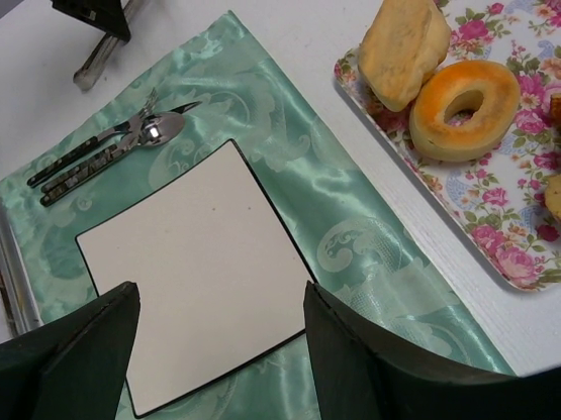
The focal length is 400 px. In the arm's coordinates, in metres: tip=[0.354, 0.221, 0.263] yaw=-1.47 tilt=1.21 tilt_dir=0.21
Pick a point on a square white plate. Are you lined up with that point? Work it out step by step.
Square white plate: pixel (197, 268)
Where the gripper would land if lowered straight down: (299, 340)
Error right in the picture ≈ -0.103 m
Error up in the picture ≈ 0.074 m
Picture right, in the arm's axes = (cos(yaw), sin(yaw)) = (cos(-1.47), sin(-1.47)) = (0.101, -0.995)
Picture up, in the arm's axes = (-sin(yaw), cos(yaw)) = (0.995, 0.101)
Move = error right × picture right + error up × picture up = -0.103 × (0.101, -0.995) + 0.074 × (0.995, 0.101) = (0.063, 0.110) m
New position = tip + move = (0.354, 0.221) + (0.063, 0.110) = (0.417, 0.331) m
Distance to move = √(0.063² + 0.110²) = 0.127 m
Lined up (within 0.02 m)? 0.127 ≥ 0.02, so no
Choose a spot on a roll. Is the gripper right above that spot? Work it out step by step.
Roll: pixel (404, 45)
Where the gripper would land if lowered straight down: (299, 340)
Error right in the picture ≈ 0.112 m
Error up in the picture ≈ 0.254 m
Picture right, in the arm's axes = (cos(yaw), sin(yaw)) = (cos(-1.47), sin(-1.47)) = (0.101, -0.995)
Picture up, in the arm's axes = (-sin(yaw), cos(yaw)) = (0.995, 0.101)
Move = error right × picture right + error up × picture up = 0.112 × (0.101, -0.995) + 0.254 × (0.995, 0.101) = (0.264, -0.086) m
New position = tip + move = (0.354, 0.221) + (0.264, -0.086) = (0.618, 0.135) m
Distance to move = √(0.264² + (-0.086)²) = 0.278 m
Lined up (within 0.02 m)? 0.278 ≥ 0.02, so no
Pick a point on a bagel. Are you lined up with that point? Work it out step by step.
Bagel: pixel (465, 106)
Where the gripper would land if lowered straight down: (299, 340)
Error right in the picture ≈ 0.165 m
Error up in the picture ≈ 0.211 m
Picture right, in the arm's axes = (cos(yaw), sin(yaw)) = (cos(-1.47), sin(-1.47)) = (0.101, -0.995)
Picture up, in the arm's axes = (-sin(yaw), cos(yaw)) = (0.995, 0.101)
Move = error right × picture right + error up × picture up = 0.165 × (0.101, -0.995) + 0.211 × (0.995, 0.101) = (0.227, -0.143) m
New position = tip + move = (0.354, 0.221) + (0.227, -0.143) = (0.581, 0.078) m
Distance to move = √(0.227² + (-0.143)²) = 0.268 m
Lined up (within 0.02 m)? 0.268 ≥ 0.02, so no
